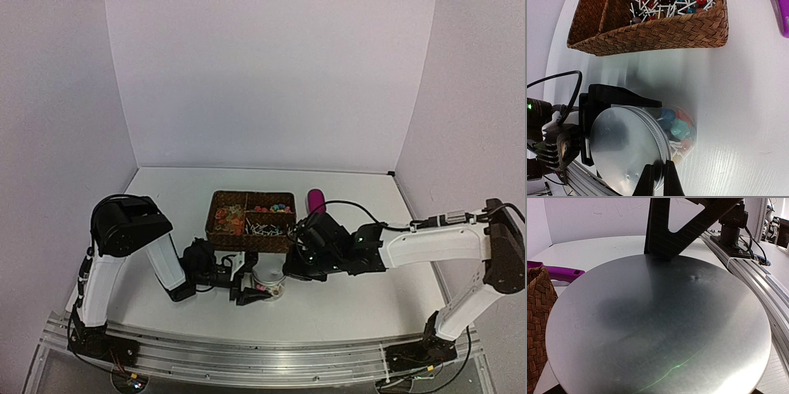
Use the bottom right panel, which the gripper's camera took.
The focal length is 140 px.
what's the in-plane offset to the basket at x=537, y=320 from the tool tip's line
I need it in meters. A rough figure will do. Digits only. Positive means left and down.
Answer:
(0.12, -0.02)
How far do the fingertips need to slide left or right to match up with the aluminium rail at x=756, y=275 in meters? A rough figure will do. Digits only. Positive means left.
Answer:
-0.22
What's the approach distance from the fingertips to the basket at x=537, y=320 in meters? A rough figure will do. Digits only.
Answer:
0.02
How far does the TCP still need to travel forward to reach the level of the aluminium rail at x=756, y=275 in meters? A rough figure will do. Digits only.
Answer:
0.17
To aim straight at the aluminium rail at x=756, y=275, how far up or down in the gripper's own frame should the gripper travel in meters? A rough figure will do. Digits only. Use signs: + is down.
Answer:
-0.02
